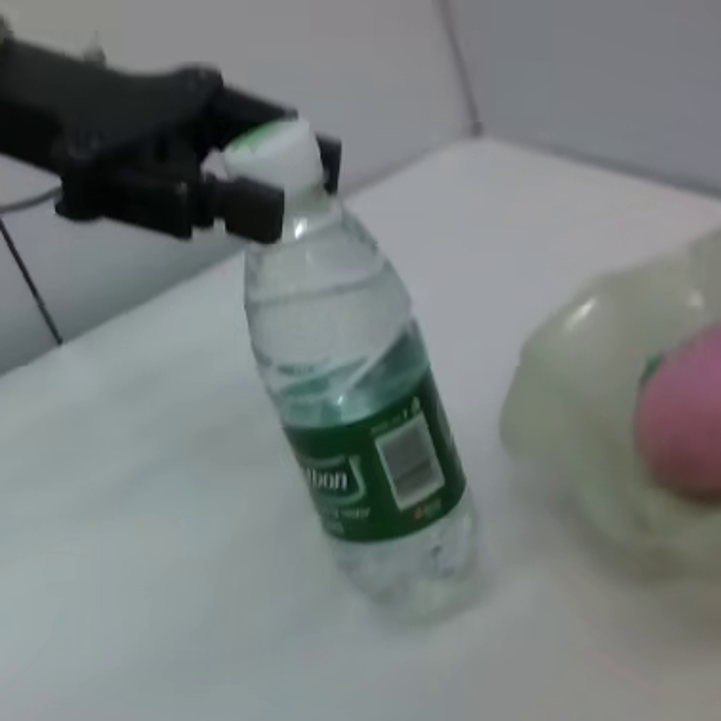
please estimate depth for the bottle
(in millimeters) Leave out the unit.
398

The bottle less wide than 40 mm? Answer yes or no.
no

